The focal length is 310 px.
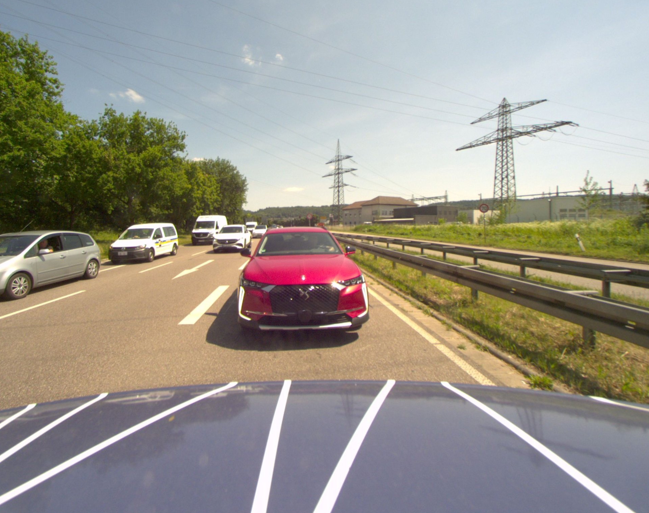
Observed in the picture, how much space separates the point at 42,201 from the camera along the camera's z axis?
84.6ft

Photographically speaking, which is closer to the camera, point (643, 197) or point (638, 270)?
point (638, 270)

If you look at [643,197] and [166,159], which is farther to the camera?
[643,197]

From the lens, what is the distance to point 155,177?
20.5m

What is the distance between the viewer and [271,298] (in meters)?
3.75

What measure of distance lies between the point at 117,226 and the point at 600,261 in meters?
44.9

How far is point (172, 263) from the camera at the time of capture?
13245 millimetres

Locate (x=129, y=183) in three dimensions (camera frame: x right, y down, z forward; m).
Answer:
(-13.79, -5.10, 19.58)

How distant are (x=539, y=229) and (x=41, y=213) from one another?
43.0m

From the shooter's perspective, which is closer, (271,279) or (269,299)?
(269,299)

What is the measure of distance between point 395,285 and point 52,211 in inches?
1456

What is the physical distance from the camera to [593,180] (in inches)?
1132

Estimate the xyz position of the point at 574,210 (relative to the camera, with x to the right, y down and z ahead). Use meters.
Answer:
(21.98, -4.25, 30.10)

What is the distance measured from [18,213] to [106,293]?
24441 mm

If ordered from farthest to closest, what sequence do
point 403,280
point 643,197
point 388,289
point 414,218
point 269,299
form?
point 414,218 → point 643,197 → point 403,280 → point 388,289 → point 269,299

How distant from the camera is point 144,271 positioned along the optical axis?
11.2m

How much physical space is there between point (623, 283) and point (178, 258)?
627 inches

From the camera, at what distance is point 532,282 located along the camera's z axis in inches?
346

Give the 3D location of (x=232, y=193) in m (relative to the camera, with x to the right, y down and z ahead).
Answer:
(-17.90, -11.97, 55.88)

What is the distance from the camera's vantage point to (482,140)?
6001 centimetres

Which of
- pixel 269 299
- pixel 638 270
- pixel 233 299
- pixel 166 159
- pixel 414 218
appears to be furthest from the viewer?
pixel 414 218

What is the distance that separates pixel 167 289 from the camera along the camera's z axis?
7.87 metres

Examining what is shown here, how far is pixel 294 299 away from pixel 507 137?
6504 centimetres
